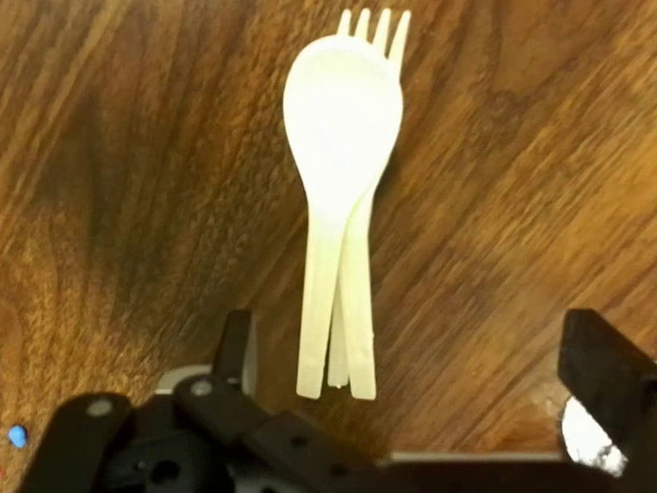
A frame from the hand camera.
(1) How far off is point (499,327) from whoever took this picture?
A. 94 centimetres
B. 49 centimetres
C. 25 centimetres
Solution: C. 25 centimetres
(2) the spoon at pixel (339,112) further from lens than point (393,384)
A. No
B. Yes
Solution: A. No
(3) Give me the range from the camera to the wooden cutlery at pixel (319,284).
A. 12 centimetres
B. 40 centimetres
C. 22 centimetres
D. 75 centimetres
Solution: C. 22 centimetres
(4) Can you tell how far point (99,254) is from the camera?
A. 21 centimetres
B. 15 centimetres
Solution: A. 21 centimetres
